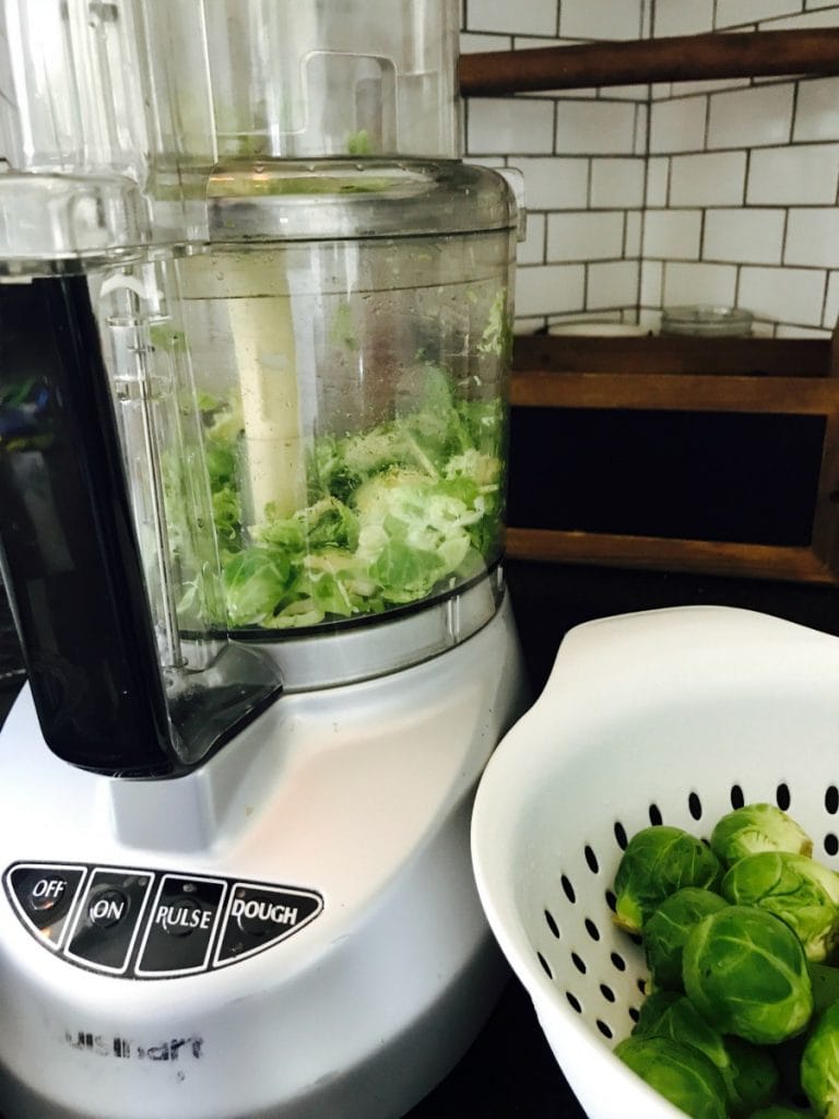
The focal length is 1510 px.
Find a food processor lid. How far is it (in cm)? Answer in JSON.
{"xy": [355, 199], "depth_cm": 80.1}
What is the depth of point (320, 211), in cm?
79.3
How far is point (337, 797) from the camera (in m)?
0.80
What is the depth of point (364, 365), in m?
0.86
